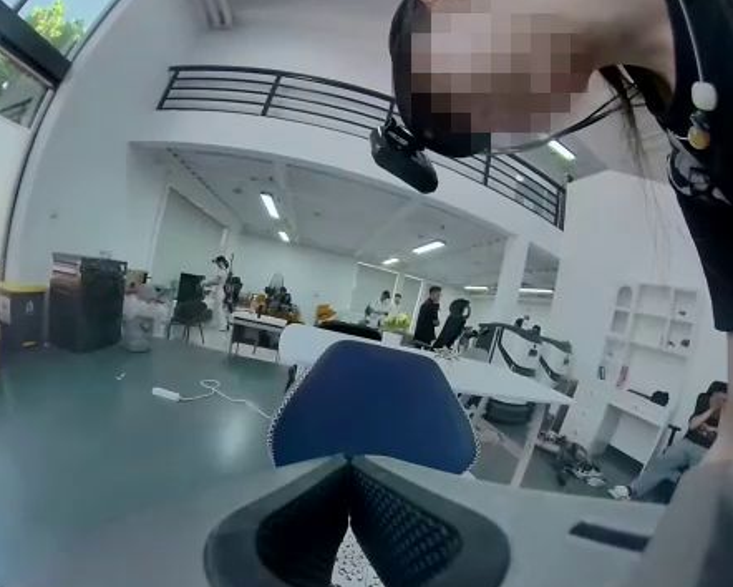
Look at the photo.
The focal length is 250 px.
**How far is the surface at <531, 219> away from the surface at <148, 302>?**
Approximately 17.0ft

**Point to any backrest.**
<372, 408>

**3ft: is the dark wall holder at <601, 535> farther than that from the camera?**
Can't see any dark wall holder

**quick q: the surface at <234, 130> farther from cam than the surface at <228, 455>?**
Yep

